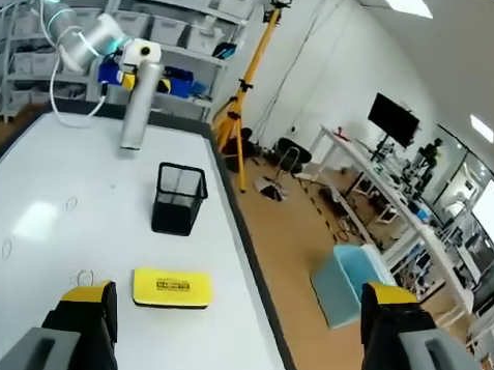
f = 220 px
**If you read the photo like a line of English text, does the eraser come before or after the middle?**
before

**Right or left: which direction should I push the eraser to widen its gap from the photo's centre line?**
left

